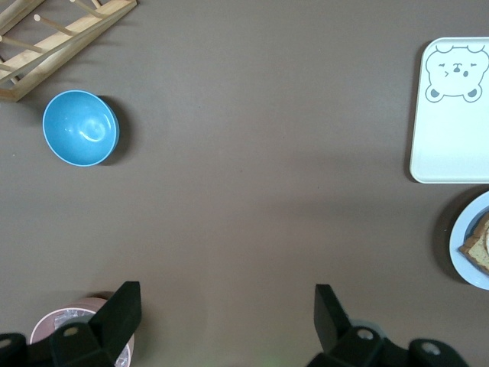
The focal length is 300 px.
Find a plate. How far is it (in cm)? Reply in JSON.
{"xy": [451, 135], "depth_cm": 56.5}
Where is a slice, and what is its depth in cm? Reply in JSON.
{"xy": [474, 248], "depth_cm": 56.3}
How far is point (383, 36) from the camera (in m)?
0.536
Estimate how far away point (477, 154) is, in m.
0.571
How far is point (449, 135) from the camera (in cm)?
56.5
